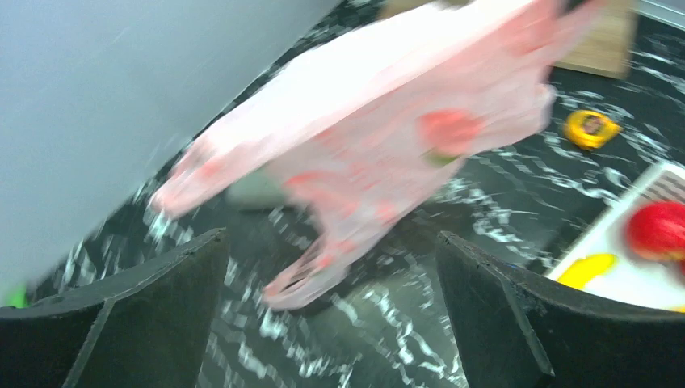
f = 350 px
The straight-line distance between the gripper tips and the bag @ [419, 93] is 15 cm.
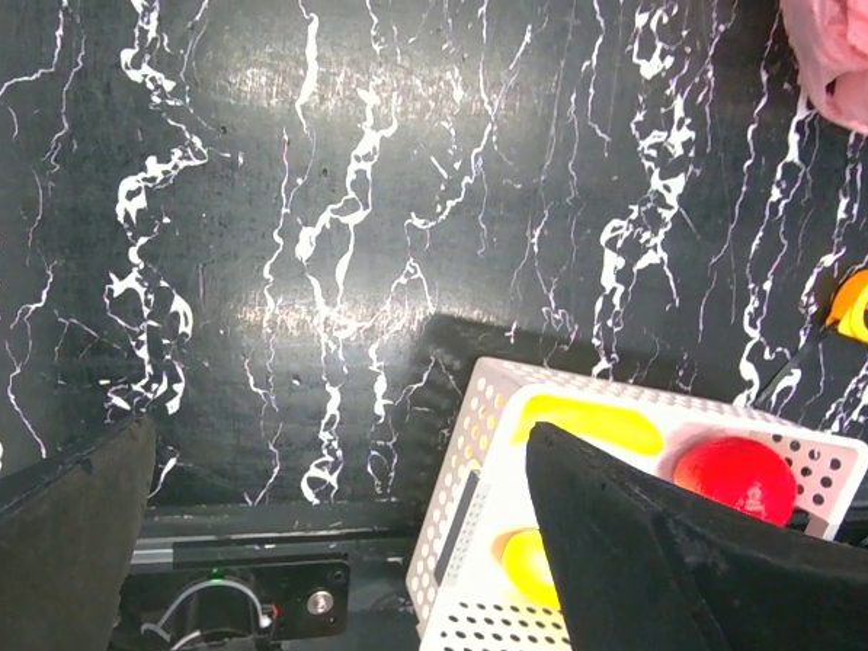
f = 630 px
The straight-line distance between the gripper tips and the basket @ [492, 635] is 38 cm.
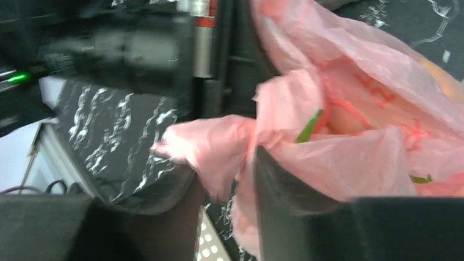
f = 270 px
The straight-line distance between the gripper tips and the plastic bag @ [398, 143] is 10 cm.
